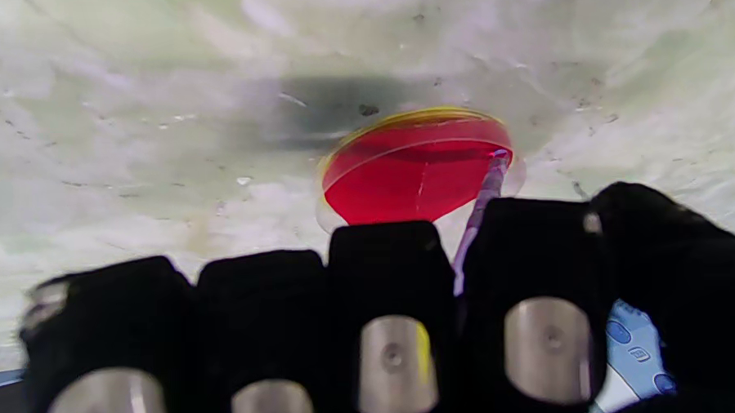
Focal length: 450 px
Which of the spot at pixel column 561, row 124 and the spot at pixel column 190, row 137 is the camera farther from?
The spot at pixel column 561, row 124
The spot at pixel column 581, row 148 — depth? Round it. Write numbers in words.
Eight inches
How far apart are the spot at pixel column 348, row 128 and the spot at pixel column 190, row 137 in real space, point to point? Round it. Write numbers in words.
Two inches
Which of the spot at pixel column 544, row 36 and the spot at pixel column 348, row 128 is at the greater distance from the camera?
The spot at pixel column 348, row 128
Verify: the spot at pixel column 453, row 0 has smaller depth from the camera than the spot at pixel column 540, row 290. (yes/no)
No
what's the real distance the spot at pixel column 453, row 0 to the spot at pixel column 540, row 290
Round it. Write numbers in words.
Three inches
